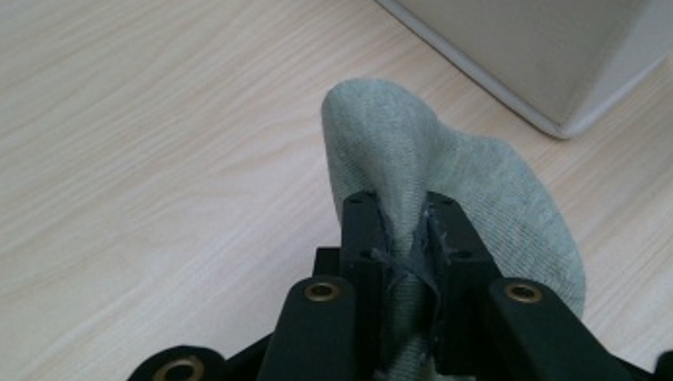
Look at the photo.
Camera-to-spot at pixel x=636, y=264 range?
(A) 333 mm (B) 971 mm (C) 195 mm (D) 569 mm
Answer: C
Tell me the distance from the viewpoint to the spot at pixel x=393, y=167.
(A) 160 mm (B) 107 mm (C) 72 mm
Answer: B
Is the spot at pixel x=129, y=178 more than 200 mm from where the picture was taken?
(A) Yes (B) No
Answer: A
Distance of the spot at pixel x=32, y=200 relative to the spot at pixel x=574, y=36?
(A) 189 mm (B) 124 mm (C) 439 mm (D) 288 mm
Answer: D
